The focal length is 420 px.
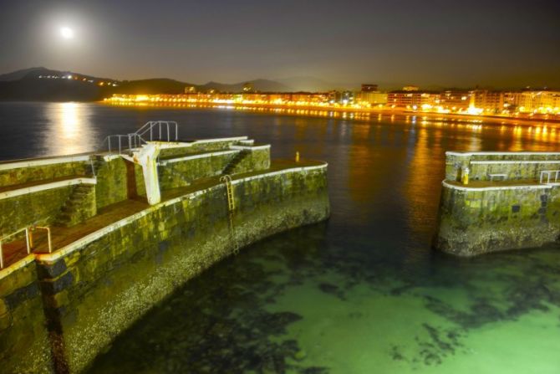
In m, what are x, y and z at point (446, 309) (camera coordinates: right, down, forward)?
(5.10, 3.76, 12.99)

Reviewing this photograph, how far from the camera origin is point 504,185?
1666cm

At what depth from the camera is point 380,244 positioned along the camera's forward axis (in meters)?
18.4

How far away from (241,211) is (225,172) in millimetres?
2306

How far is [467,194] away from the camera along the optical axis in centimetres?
1583

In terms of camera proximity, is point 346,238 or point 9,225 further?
point 346,238

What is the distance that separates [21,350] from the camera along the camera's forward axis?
791 centimetres

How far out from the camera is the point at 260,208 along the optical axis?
58.1 ft

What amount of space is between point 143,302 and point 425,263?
1042 centimetres

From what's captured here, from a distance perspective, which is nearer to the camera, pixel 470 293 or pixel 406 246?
pixel 470 293

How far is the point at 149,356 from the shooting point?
10.3 m

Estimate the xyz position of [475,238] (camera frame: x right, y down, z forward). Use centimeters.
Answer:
(745, 198, 1622)

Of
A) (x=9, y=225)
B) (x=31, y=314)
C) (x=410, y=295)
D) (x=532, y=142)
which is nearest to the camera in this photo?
(x=31, y=314)

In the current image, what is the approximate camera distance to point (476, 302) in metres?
13.4

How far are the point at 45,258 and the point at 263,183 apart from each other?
1028cm

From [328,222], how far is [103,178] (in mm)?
11369

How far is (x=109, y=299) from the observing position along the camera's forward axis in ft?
34.0

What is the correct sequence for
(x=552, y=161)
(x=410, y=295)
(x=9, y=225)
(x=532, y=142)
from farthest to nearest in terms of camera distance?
(x=532, y=142) → (x=552, y=161) → (x=410, y=295) → (x=9, y=225)

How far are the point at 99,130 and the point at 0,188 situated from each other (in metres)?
69.2

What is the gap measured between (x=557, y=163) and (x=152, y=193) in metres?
16.5

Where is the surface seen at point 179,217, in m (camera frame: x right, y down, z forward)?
(-3.20, 0.96, 13.48)

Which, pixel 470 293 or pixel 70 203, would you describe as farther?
pixel 470 293

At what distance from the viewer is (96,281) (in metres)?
9.84
